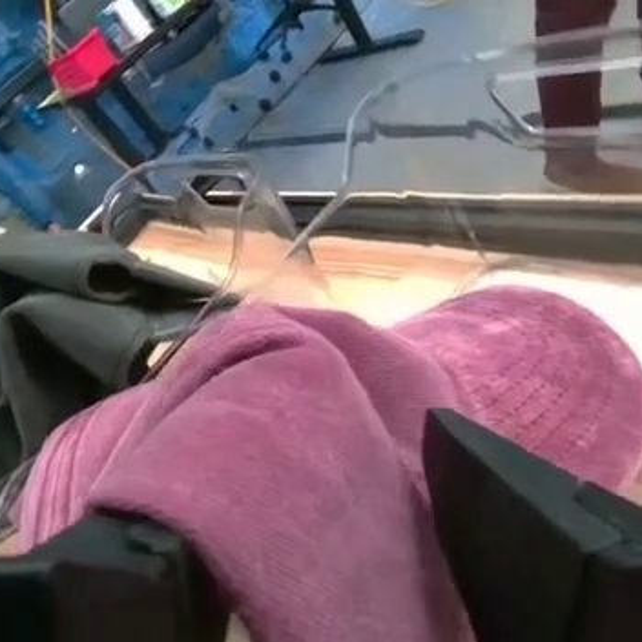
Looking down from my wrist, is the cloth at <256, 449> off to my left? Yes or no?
yes
